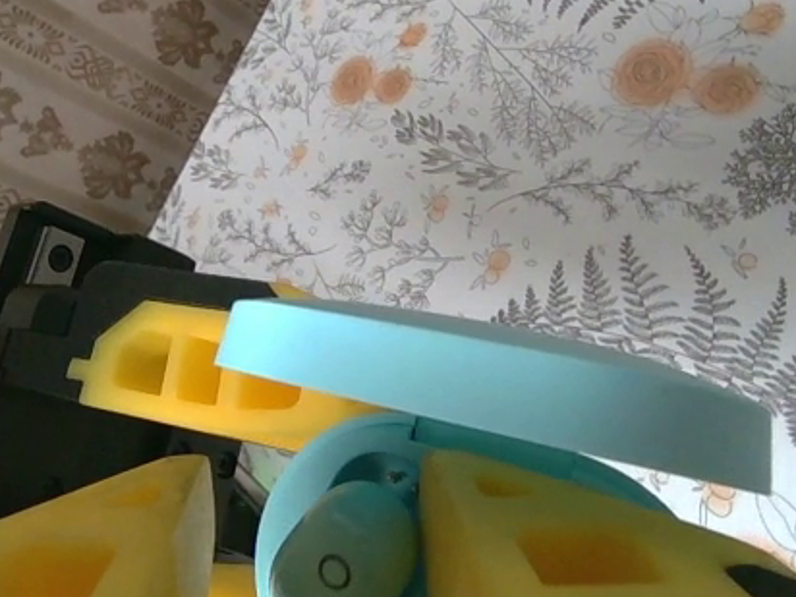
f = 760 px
> Relative to where the hand is now, is the lid at 497,385 left or right?
right
> What's the distance from my viewpoint to the earbud at 342,578? No need to be exact.
3 inches
